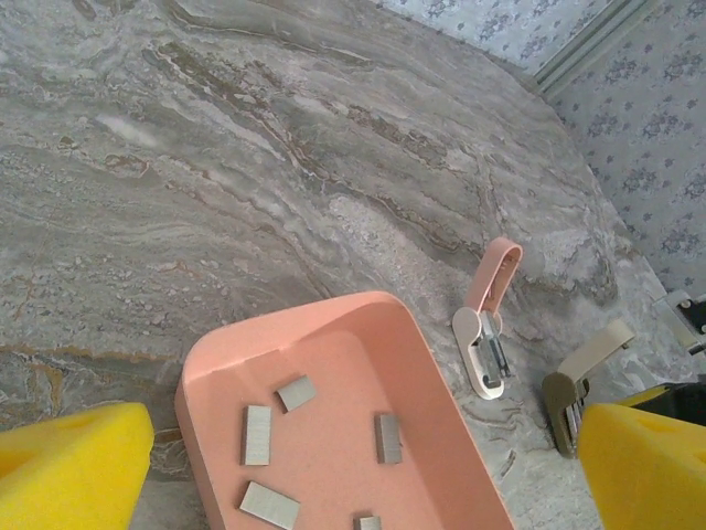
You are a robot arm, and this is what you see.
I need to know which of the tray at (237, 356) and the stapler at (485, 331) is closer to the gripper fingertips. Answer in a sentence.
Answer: The tray — that one's closer.
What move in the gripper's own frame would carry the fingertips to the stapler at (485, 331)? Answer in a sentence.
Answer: The gripper should go 8.9 cm right, 10.7 cm down and 19.5 cm forward.
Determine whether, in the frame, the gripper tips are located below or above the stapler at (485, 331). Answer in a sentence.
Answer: The gripper tips appear below the stapler at (485, 331) in the frame.
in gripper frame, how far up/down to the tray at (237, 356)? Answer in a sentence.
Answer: The up/down move of the end effector in its own frame that lines it up with the tray at (237, 356) is 6.3 cm down.
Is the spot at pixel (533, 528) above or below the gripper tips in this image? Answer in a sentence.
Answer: In the image, the spot at pixel (533, 528) is below the gripper tips.
